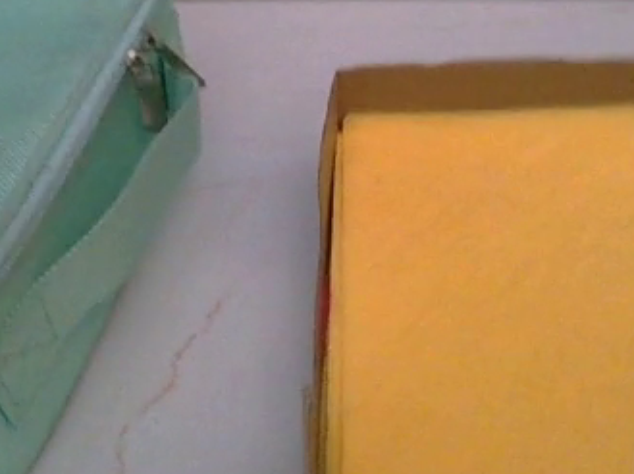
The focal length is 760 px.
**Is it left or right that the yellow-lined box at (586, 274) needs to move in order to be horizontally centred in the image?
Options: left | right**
left

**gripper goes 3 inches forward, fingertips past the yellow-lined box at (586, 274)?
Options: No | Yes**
No

